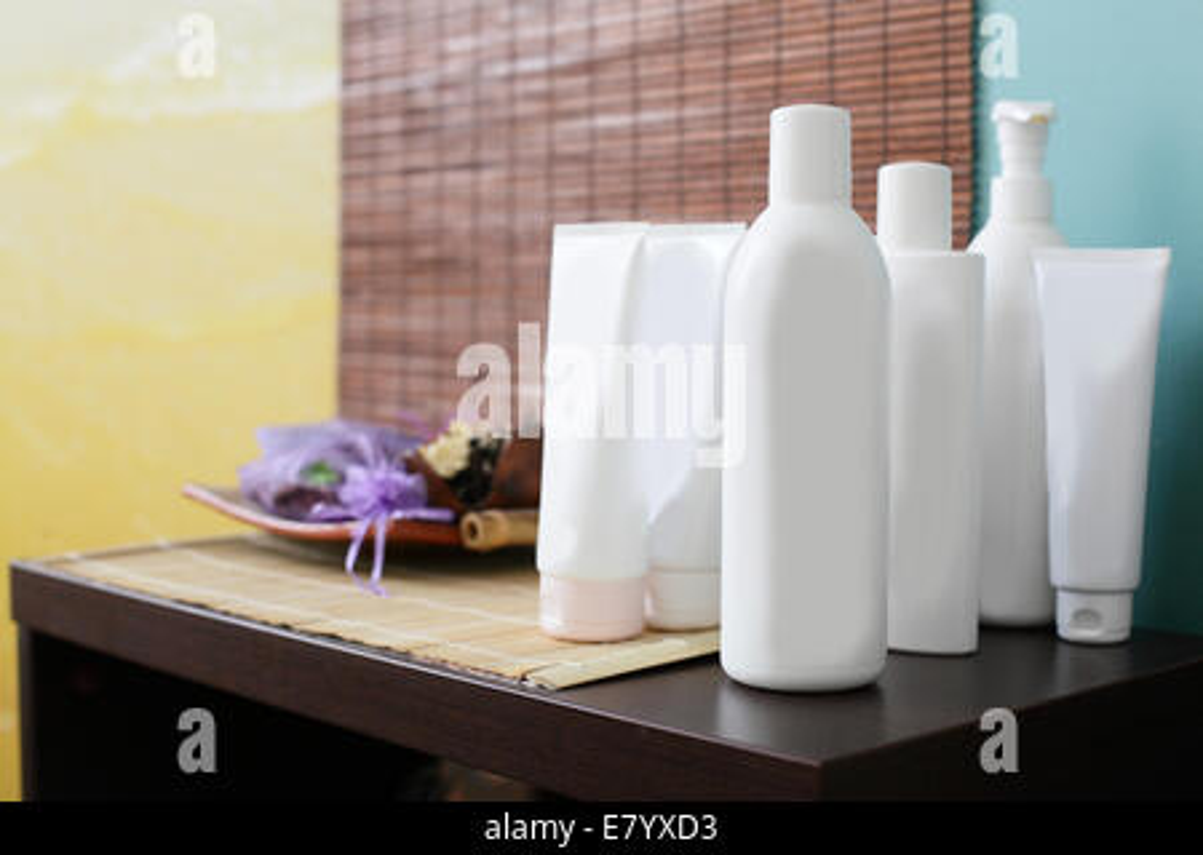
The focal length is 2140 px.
Q: Estimate how far from the lens the white tube with pink cap seen at (589,442) is. [centimetres] Return JSON.
A: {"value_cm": 84}
Q: depth of the surface at (864,46)
[centimetres] Return JSON.
A: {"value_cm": 102}
Q: what is distance of the white cosmetic tube seen at (683,415) to the camera
[centimetres] Return JSON.
A: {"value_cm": 86}
Q: Depth-wise, which is further back, the wooden tray seen at (314,530) or the white plastic bottle seen at (803,426)? Return JSON.
A: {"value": "wooden tray"}
Q: Check whether the distance from the camera to the bamboo mat seen at (396,621) exceeds 200 centimetres. Return JSON.
A: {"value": false}
Q: The surface at (570,383) is it farther from camera than the surface at (482,41)? Return JSON.
A: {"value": false}
Q: At what distance from the camera does the surface at (1118,228) appear? [centimetres] Return JSON.
A: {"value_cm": 92}
Q: Please give distance of the white tube with pink cap seen at (589,442) from the surface at (482,41). [centimetres] Return JSON.
A: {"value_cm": 46}
